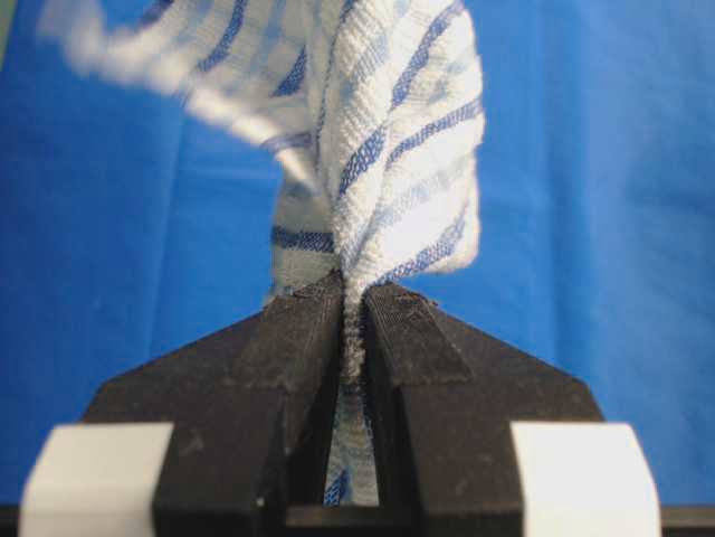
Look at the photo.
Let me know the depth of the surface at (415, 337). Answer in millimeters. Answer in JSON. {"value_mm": 113}
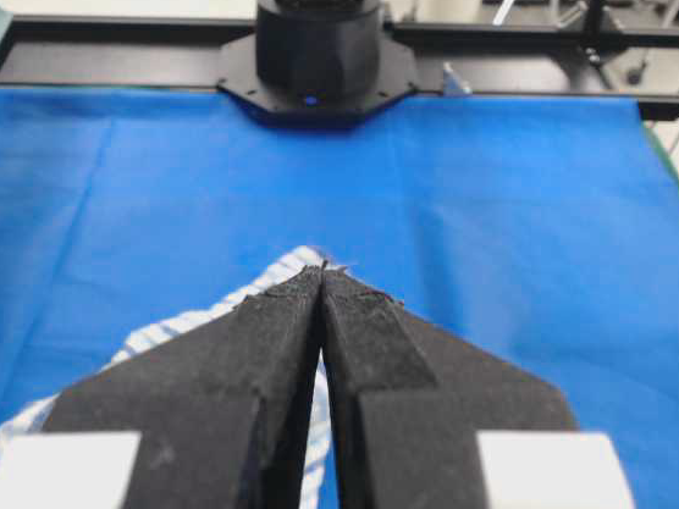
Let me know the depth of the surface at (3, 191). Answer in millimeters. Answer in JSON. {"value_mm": 538}
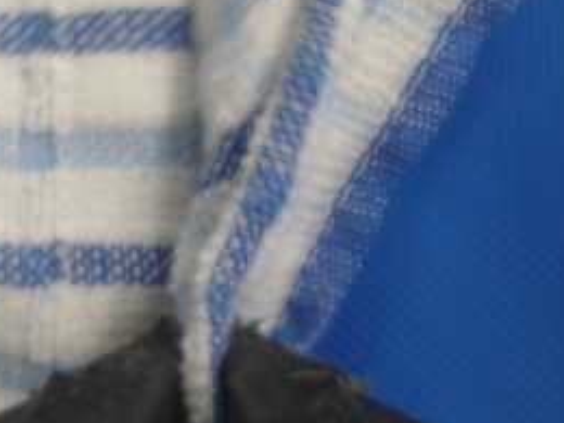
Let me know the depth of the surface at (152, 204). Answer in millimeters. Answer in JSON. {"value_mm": 160}
